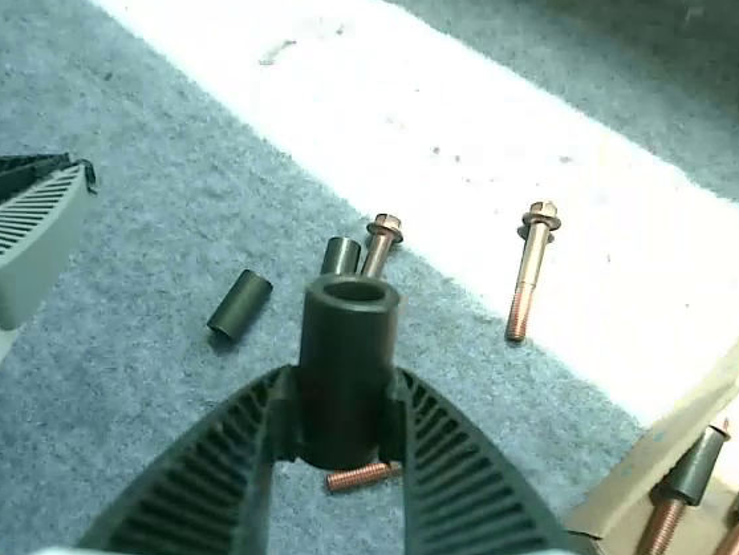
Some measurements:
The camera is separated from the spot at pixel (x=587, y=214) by 33.0cm.
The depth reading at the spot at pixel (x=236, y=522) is 8.0cm.
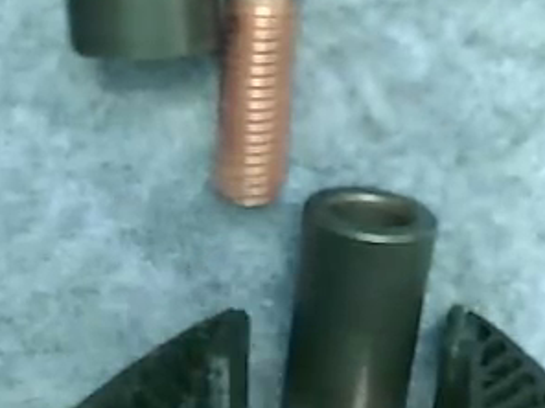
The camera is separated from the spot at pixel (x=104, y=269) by 12.2cm.
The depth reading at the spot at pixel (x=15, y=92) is 11.3cm.
